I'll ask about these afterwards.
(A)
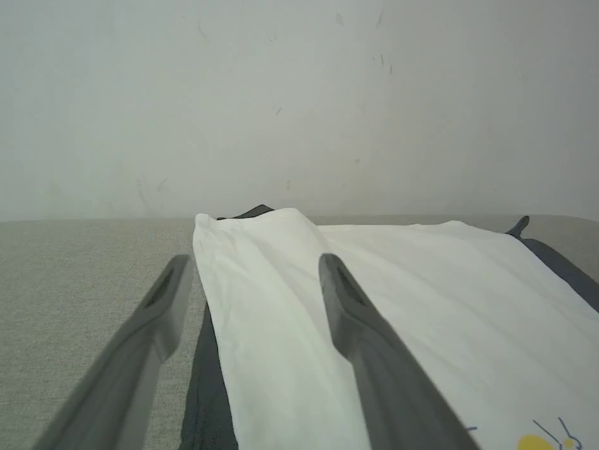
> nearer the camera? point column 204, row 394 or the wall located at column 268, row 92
Point column 204, row 394.
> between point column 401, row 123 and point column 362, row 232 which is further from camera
Point column 401, row 123.
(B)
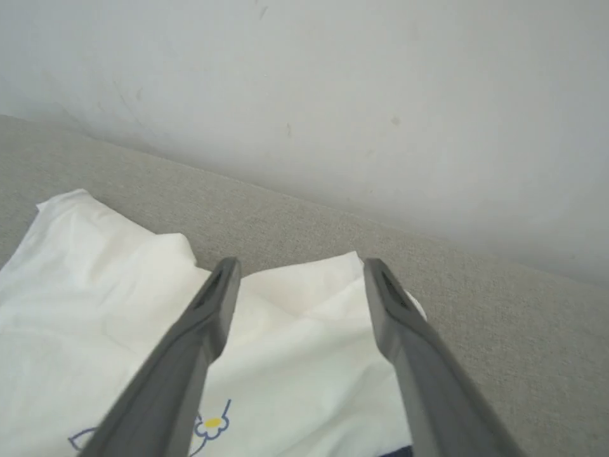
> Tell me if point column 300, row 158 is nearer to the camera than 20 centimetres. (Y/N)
N.
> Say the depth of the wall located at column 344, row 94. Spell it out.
Thirty-three centimetres.
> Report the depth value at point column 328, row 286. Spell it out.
Twenty-four centimetres.
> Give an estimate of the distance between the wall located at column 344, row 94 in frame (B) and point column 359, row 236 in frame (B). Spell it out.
Sixteen centimetres.
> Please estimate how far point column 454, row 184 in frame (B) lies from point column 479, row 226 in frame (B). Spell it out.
Eight centimetres.
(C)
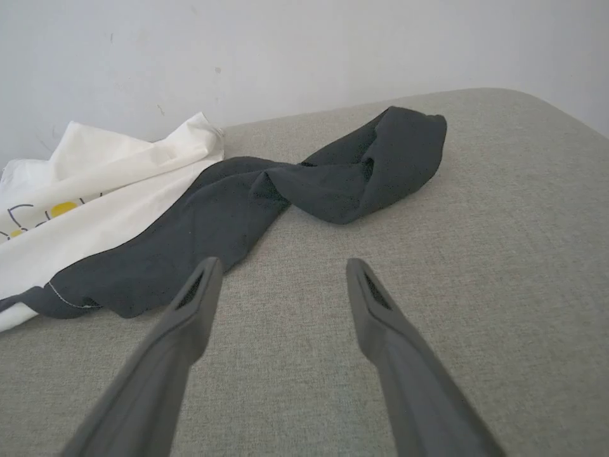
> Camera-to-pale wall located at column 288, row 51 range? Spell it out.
Fifty-one centimetres.
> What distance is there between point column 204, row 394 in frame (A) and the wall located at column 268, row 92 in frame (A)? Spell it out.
Forty-four centimetres.
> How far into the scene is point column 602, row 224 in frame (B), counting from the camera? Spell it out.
Thirty-four centimetres.
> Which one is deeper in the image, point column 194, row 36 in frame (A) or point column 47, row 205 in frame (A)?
Point column 47, row 205 in frame (A).
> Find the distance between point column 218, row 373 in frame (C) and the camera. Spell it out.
Eighteen centimetres.
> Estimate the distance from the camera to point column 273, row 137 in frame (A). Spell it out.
Fifty-four centimetres.
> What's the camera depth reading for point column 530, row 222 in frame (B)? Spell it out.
Thirty-seven centimetres.
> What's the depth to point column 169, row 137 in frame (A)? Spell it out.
Fifty centimetres.
